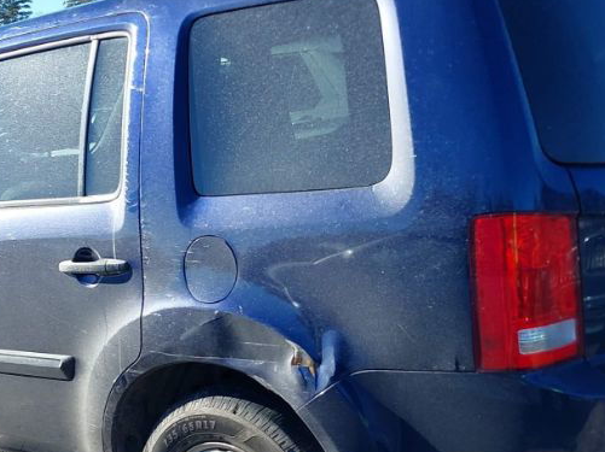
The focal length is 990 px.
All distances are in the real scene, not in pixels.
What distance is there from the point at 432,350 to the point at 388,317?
0.45ft

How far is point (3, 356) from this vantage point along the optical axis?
3.40m

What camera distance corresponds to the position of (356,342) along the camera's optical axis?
252 centimetres

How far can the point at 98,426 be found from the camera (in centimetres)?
316

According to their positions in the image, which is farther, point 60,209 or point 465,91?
point 60,209

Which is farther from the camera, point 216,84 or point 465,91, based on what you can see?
point 216,84

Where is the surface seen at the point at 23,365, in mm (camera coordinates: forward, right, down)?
(3345, -954, 479)

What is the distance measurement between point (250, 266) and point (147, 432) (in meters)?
0.81

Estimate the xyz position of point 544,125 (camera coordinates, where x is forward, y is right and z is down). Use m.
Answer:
(2.41, 0.58, -0.24)

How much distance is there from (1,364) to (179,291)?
943 mm

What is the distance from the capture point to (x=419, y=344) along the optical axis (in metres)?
2.43

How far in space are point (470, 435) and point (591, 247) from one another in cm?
54

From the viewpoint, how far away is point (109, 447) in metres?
3.15

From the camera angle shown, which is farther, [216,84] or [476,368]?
[216,84]

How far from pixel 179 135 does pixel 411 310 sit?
94cm

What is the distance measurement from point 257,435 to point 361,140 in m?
0.85

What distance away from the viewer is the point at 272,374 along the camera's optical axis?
2.64 metres

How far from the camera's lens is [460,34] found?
8.04 feet

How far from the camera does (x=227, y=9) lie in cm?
292

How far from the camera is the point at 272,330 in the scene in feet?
8.66

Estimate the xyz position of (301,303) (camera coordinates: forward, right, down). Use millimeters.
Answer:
(2608, -4, 204)
